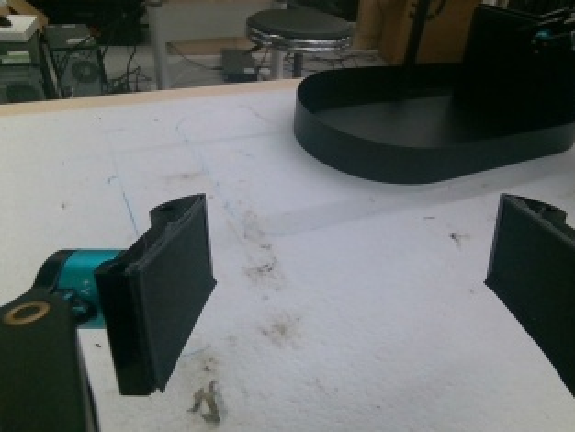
The range offset of the spot at (228, 81) beyond the spot at (372, 311) is 194.6 cm.
The range from the camera to the spot at (467, 320) is 19.0 cm.
Of the spot at (307, 102) and the spot at (300, 300), the one with the larger depth is the spot at (307, 102).
Of the spot at (462, 125) and the spot at (223, 59), the camera is farther from the spot at (223, 59).
